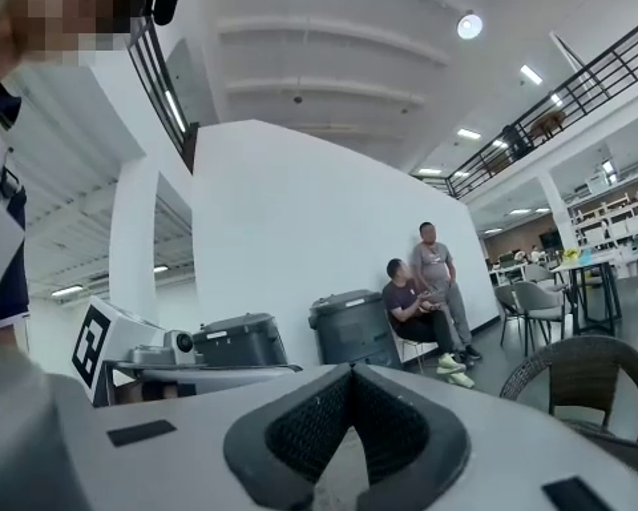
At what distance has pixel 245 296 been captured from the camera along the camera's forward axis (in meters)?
1.934

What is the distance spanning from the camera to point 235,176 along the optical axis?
2260mm

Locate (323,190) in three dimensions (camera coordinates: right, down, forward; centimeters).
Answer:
(4.5, -77.4, 237.3)

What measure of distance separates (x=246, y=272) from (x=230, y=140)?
5.731 feet

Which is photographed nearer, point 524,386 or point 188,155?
point 524,386

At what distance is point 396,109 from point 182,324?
7.878m

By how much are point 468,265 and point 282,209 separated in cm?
266.6

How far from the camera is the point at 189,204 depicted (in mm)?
2054

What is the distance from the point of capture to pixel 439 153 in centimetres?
647.0

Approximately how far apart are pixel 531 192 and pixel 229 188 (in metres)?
6.738

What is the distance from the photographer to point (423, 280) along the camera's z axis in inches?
81.12

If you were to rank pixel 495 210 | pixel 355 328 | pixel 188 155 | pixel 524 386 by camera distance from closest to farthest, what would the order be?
1. pixel 524 386
2. pixel 355 328
3. pixel 188 155
4. pixel 495 210

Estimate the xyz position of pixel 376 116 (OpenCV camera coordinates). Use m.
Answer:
(1.616, -4.261, 5.302)

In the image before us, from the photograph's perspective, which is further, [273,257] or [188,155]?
[188,155]

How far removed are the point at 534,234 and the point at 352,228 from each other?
27.149ft

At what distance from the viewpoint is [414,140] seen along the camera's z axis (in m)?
6.046

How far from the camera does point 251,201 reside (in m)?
2.204

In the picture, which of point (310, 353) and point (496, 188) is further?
point (496, 188)

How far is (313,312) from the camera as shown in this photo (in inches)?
57.73

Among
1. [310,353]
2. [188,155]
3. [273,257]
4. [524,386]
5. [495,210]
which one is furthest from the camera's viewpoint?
[495,210]

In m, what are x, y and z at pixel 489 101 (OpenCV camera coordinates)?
(4.820, -4.744, 3.862)

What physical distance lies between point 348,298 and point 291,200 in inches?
55.33

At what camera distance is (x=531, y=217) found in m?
5.231
